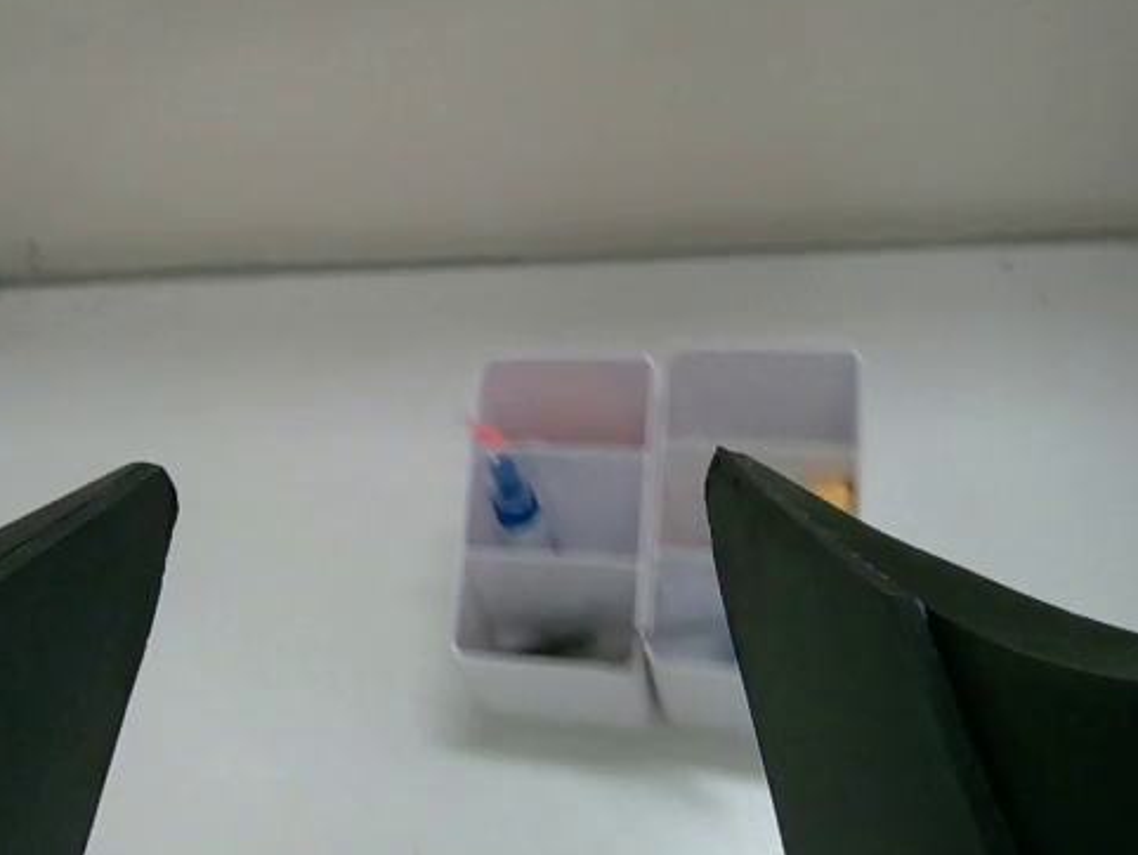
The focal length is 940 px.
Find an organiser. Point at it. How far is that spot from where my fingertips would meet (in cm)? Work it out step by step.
Where the fingertips would meet: pixel (437, 477), depth ≈ 14.9 cm
Organiser: pixel (603, 627), depth ≈ 48.9 cm
Forward = object depth - fingertip depth = 48.9 - 14.9 = 34.0 cm
Right of the fingertips ≈ 7.5 cm
Down from the fingertips ≈ 12.3 cm
Straight-line distance = √(forward² + right² + down²) = √(34.0² + 7.5² + 12.3²) = 36.9 cm
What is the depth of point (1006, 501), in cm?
51.4
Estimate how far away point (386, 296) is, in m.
0.76
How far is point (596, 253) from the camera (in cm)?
75.5
